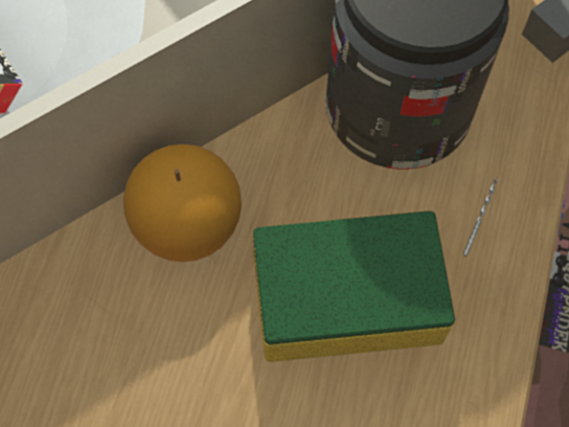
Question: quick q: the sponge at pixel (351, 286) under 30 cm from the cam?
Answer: no

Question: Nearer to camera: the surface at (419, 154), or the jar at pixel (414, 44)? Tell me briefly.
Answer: Closer: the jar at pixel (414, 44)

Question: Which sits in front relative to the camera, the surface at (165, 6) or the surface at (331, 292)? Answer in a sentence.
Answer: It looks like the surface at (331, 292) is nearer.

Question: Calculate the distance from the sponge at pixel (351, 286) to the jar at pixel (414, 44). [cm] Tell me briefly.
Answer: Roughly 13.1 cm.

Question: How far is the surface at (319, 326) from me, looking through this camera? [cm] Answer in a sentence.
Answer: It's roughly 53.6 cm from the lens.

